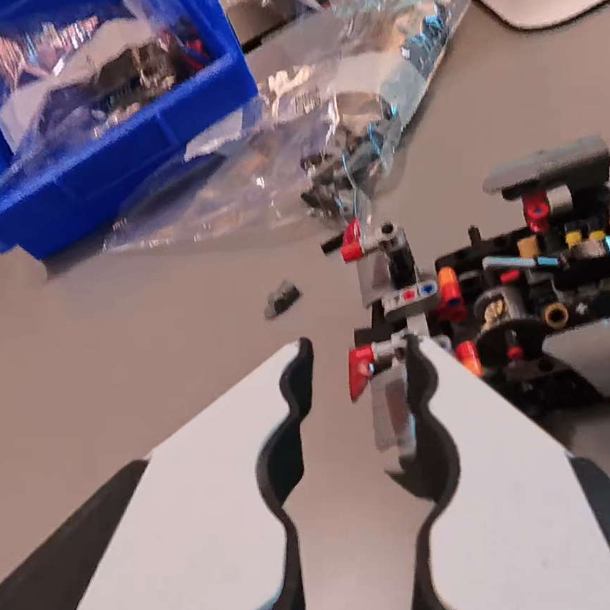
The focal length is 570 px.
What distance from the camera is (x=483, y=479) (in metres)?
0.083

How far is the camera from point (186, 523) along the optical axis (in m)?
0.079

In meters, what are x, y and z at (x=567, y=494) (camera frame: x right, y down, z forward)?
(0.040, 0.030, 0.079)

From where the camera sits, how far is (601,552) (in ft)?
0.223

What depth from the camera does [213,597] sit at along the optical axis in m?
0.067

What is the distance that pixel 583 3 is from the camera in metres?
0.361

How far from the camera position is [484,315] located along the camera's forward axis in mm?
213

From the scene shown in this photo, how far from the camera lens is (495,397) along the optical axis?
0.104 metres

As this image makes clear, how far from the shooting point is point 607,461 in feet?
0.588

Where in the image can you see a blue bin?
[63, 120]
